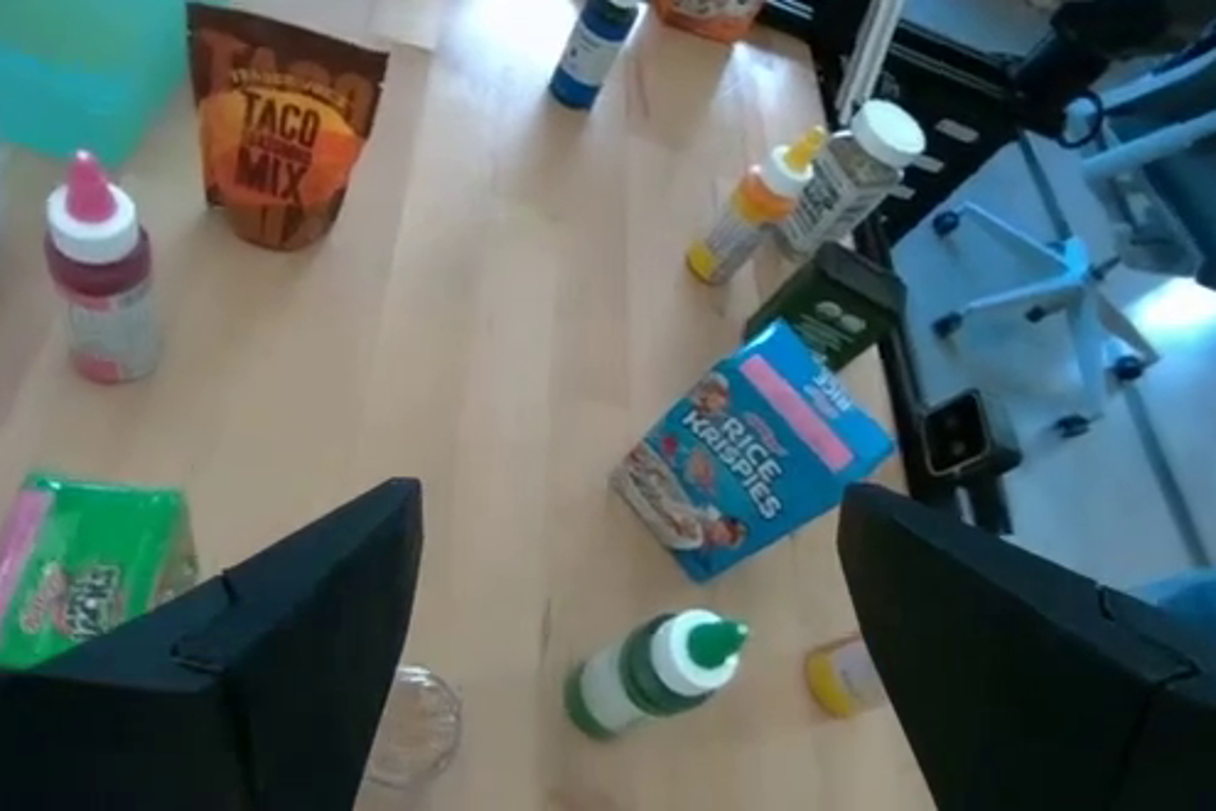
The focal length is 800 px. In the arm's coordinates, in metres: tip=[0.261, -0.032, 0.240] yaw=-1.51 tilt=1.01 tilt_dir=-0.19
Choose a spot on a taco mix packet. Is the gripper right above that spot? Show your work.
Taco mix packet: at (288, 84)
Going straight down, the gripper lands at: (348, 780)
Gap right in the image ≈ -0.077 m
Gap up in the image ≈ 0.249 m
Image right, in the arm's axes = (cos(yaw), sin(yaw)) = (cos(-1.51), sin(-1.51)) = (0.061, -0.998)
Image up, in the arm's axes = (-sin(yaw), cos(yaw)) = (0.998, 0.061)
Move = gap right × image right + gap up × image up = -0.077 × (0.061, -0.998) + 0.249 × (0.998, 0.061) = (0.244, 0.092) m
Target = tip + move = (0.261, -0.032) + (0.244, 0.092) = (0.505, 0.060) m
Distance to move = √(0.244² + 0.092²) = 0.261 m
Lined up (within 0.02 m)? 0.261 ≥ 0.02, so no
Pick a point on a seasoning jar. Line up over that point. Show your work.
Seasoning jar: at (868, 156)
Going straight down, the gripper lands at: (348, 780)
Gap right in the image ≈ 0.250 m
Gap up in the image ≈ 0.342 m
Image right, in the arm's axes = (cos(yaw), sin(yaw)) = (cos(-1.51), sin(-1.51)) = (0.061, -0.998)
Image up, in the arm's axes = (-sin(yaw), cos(yaw)) = (0.998, 0.061)
Move = gap right × image right + gap up × image up = 0.250 × (0.061, -0.998) + 0.342 × (0.998, 0.061) = (0.357, -0.229) m
Target = tip + move = (0.261, -0.032) + (0.357, -0.229) = (0.618, -0.261) m
Distance to move = √(0.357² + (-0.229)²) = 0.424 m
Lined up before the move (within 0.02 m)? 0.424 ≥ 0.02, so no
